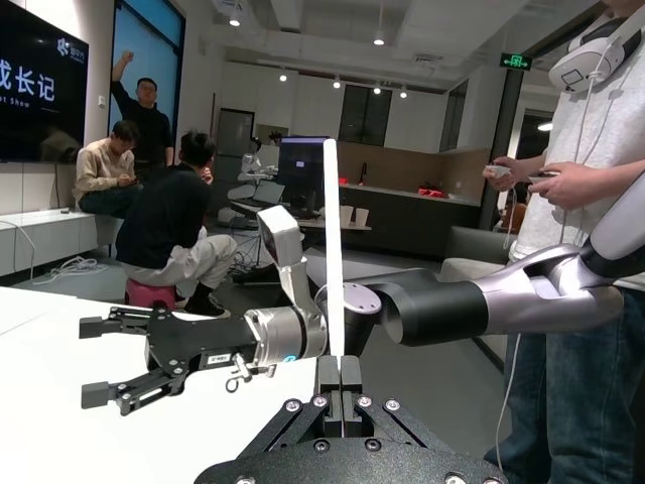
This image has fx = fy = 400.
- estimated depth of the spot at (115,192): 2.95 meters.
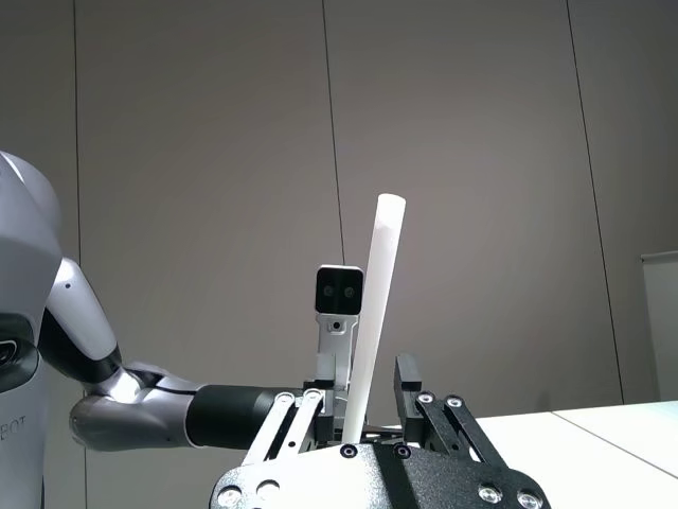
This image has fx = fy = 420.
- estimated depth of the spot at (218,188): 1.65 meters.
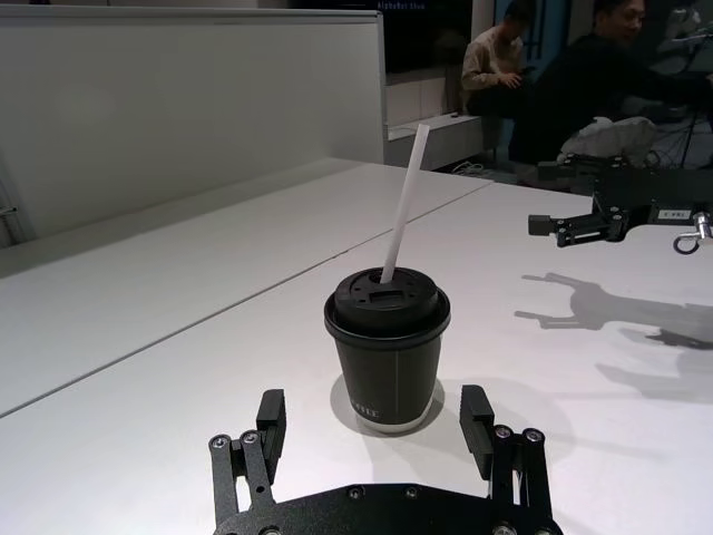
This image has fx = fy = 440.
- estimated depth of the spot at (76,424): 0.34 meters.
